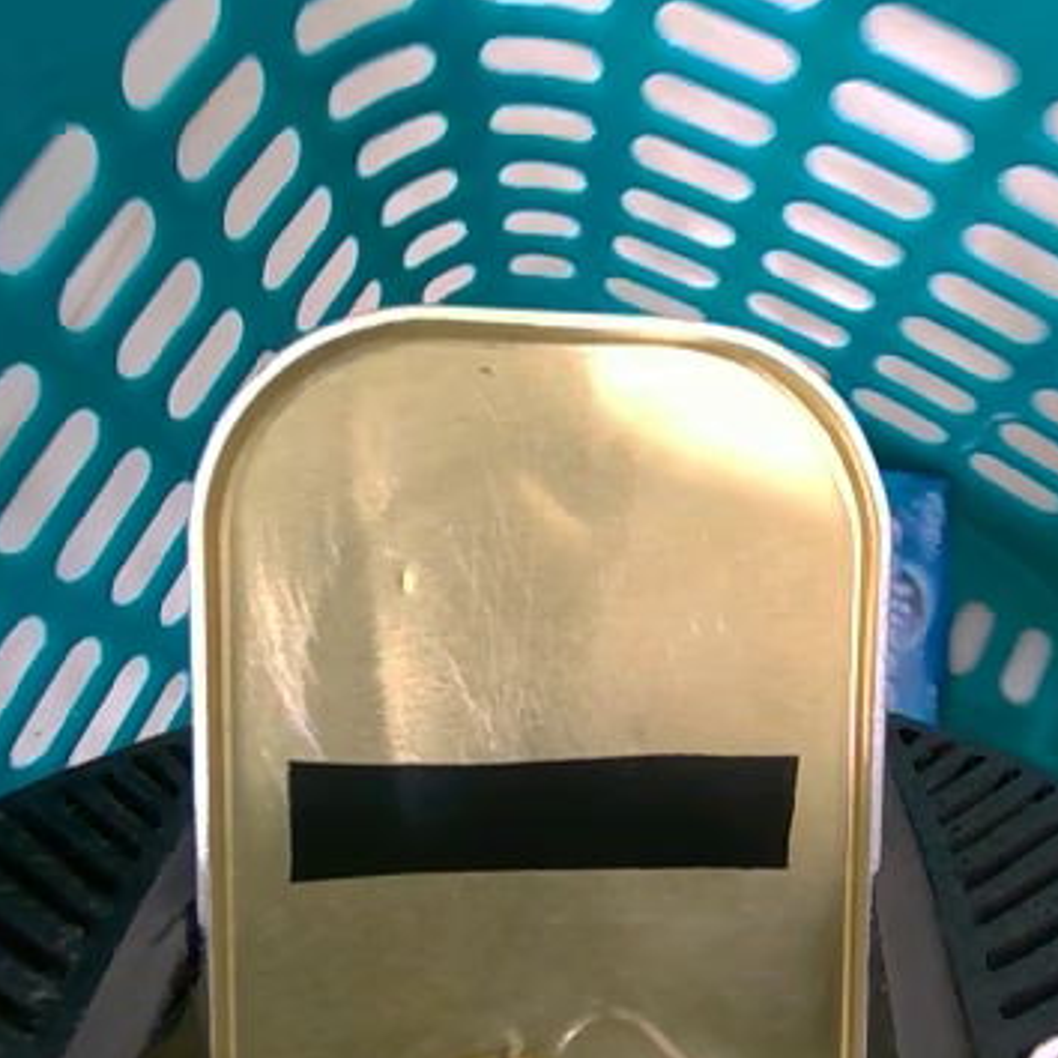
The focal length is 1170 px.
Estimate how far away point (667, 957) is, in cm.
10.1
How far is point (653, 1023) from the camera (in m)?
0.101
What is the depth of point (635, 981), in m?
0.100
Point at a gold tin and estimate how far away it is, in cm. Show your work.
Pixel: (542, 572)
Edges: (200, 844), (870, 839)
Span in the image = sqrt((870 - 200)^2 + (844 - 839)^2) = 670 px
Physical span ≈ 5.7 cm
Distance from the camera = focal length * physical span / span in the image = 1170 * 5.7 / 670 = 10.0 cm
